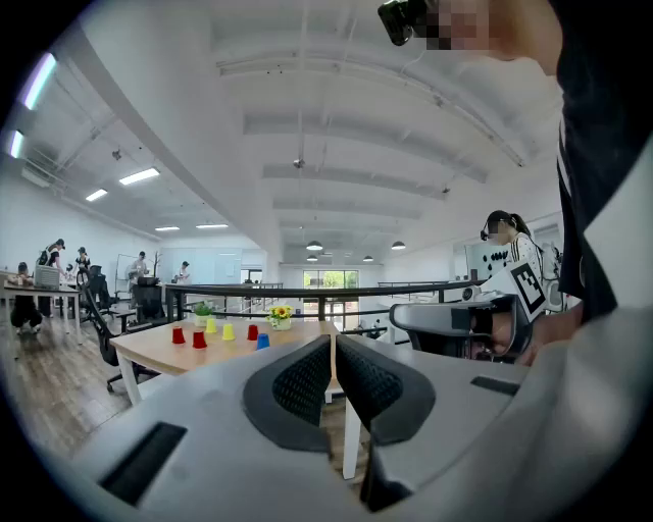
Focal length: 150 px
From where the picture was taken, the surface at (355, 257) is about 6.96 meters away.
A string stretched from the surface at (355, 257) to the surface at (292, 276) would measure 2.93 meters.
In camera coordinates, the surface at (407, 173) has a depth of 3.47 meters.
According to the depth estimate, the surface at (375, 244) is 7.01 meters from the camera.
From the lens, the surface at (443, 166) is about 2.95 meters away.
